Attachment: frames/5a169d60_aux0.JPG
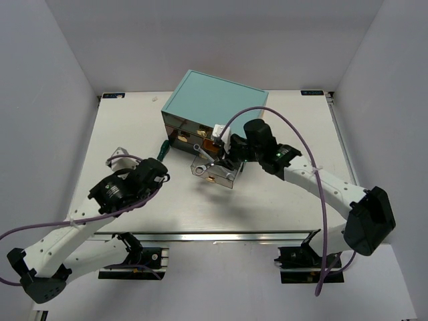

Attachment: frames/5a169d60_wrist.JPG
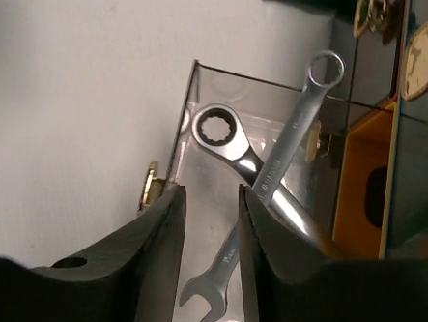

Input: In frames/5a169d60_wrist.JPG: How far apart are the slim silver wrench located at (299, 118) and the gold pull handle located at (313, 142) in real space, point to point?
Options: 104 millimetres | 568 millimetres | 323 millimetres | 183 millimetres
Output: 104 millimetres
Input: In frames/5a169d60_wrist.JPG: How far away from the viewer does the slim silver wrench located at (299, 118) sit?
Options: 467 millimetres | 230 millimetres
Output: 230 millimetres
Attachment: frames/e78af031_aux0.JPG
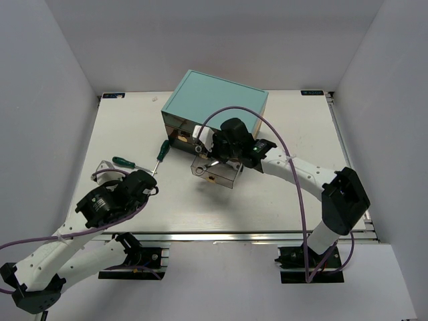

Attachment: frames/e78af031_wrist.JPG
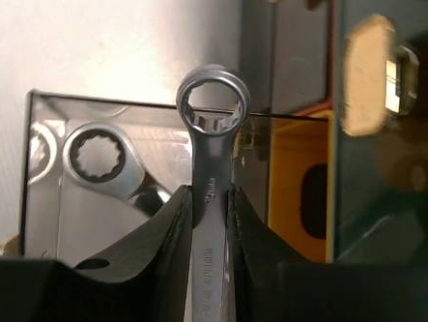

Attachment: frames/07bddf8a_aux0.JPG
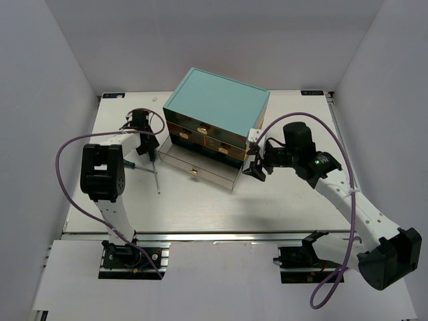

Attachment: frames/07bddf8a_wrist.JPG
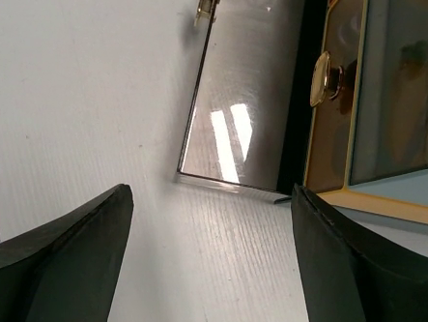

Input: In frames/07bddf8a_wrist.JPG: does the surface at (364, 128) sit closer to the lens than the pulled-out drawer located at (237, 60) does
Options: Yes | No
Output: Yes
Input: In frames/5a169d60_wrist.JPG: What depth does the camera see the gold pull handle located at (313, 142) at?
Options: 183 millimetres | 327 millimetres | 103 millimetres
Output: 327 millimetres
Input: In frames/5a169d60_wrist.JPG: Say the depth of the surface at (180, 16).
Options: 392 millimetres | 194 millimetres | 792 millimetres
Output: 392 millimetres
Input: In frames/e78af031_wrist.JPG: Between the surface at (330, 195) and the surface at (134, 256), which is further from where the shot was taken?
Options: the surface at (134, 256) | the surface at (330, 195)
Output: the surface at (330, 195)
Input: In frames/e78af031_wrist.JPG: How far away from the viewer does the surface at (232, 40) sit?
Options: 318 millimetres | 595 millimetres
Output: 318 millimetres
